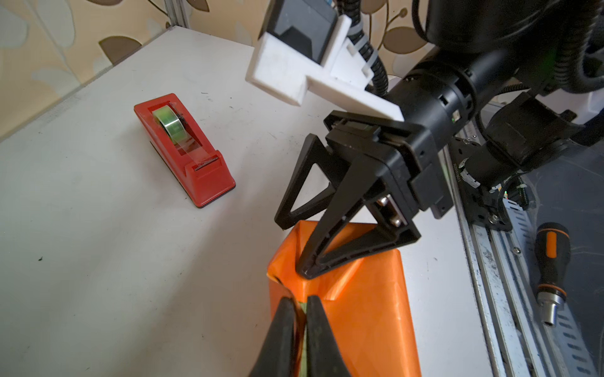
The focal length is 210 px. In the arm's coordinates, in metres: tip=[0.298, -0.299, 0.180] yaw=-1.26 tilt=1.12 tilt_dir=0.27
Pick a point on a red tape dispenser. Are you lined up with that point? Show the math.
Red tape dispenser: pixel (186, 153)
Going straight down, the gripper lands at: (283, 340)
Error right in the picture ≈ -0.137 m
Error up in the picture ≈ 0.182 m
Picture right, in the arm's axes = (cos(yaw), sin(yaw)) = (cos(-1.26), sin(-1.26)) = (0.306, -0.952)
Picture up, in the arm's axes = (-sin(yaw), cos(yaw)) = (0.952, 0.306)
Move = error right * picture right + error up * picture up = -0.137 * (0.306, -0.952) + 0.182 * (0.952, 0.306) = (0.131, 0.186) m
Goal = tip + move = (0.298, -0.299) + (0.131, 0.186) = (0.429, -0.113) m
Length of the move = sqrt(0.131^2 + 0.186^2) = 0.228 m
Lined up (within 0.02 m)? 0.228 >= 0.02, so no
